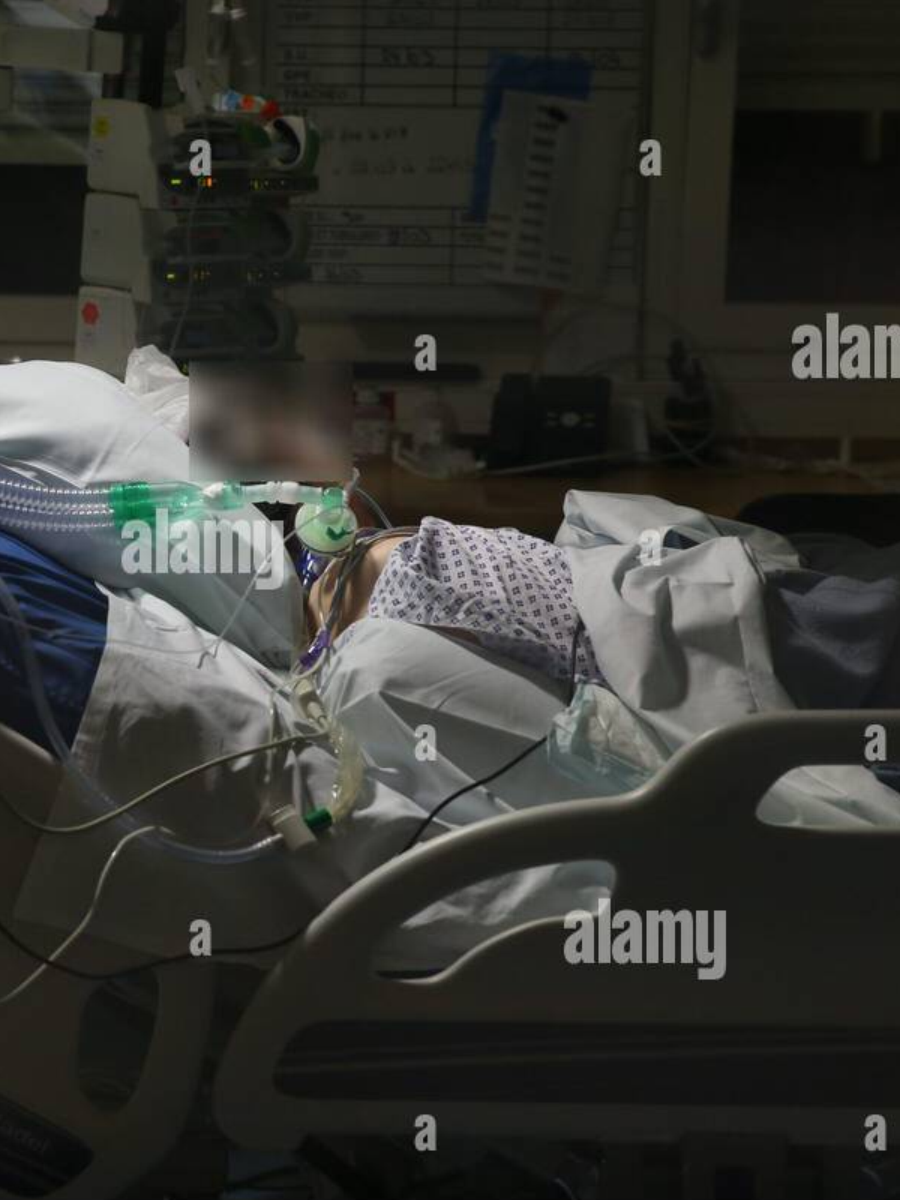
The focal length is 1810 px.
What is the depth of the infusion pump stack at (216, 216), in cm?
204.5
